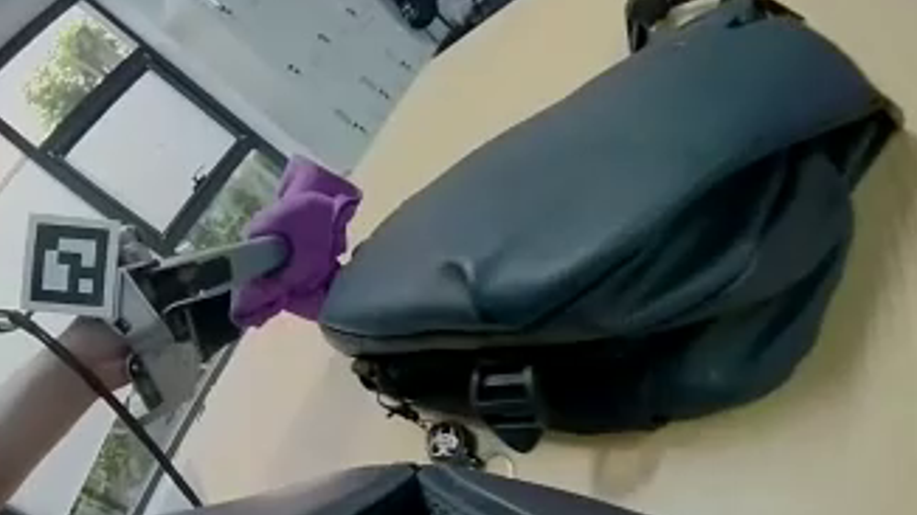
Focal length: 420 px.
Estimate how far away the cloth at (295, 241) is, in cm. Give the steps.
Real span ≈ 14.3 cm
Edge pixels: (264, 326), (323, 168)
Apparent span = √((323 - 264)² + (326 - 168)²) = 169 px
Distance = focal length × real span / apparent span = 420 × 14.3 / 169 = 35.5 cm
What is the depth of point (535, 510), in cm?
8.0
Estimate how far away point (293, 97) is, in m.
2.060
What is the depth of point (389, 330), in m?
0.179
